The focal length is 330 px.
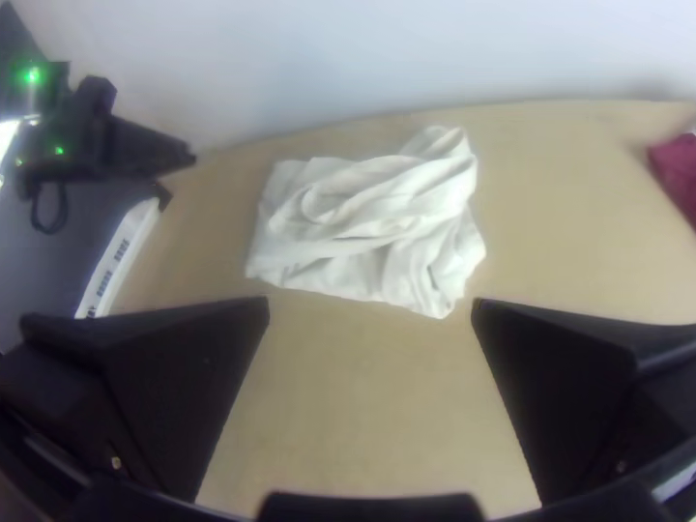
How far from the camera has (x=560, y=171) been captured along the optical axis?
0.285 meters

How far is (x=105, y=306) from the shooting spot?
0.647 meters

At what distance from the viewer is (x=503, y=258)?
277mm

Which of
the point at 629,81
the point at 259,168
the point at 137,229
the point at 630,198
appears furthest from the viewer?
the point at 137,229

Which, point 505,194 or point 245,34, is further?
point 245,34

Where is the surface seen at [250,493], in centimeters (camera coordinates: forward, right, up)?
(26.8, -10.2, -24.0)

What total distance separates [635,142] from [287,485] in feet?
1.648

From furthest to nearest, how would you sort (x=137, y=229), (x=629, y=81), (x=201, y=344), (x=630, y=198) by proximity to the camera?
(x=137, y=229)
(x=629, y=81)
(x=630, y=198)
(x=201, y=344)

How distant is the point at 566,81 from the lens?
38.7cm

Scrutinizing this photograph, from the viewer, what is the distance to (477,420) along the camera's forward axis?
22.0 centimetres

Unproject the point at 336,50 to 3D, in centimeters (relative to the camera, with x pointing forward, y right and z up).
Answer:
(51.2, -2.6, 37.5)

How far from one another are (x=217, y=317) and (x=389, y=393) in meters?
0.222

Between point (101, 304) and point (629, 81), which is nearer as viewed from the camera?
point (629, 81)

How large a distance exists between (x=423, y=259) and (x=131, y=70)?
3.376 ft

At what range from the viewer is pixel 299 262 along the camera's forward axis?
38.5 cm

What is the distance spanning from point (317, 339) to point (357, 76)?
1.570 feet

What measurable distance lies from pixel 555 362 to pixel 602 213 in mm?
268

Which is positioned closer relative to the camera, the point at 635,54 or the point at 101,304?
the point at 635,54

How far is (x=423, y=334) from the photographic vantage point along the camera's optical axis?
280mm

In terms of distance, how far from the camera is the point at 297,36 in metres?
0.505

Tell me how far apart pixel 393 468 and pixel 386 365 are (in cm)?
9.3

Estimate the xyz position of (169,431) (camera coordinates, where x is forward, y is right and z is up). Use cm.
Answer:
(5.8, -3.9, -3.8)

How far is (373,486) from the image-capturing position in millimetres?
227
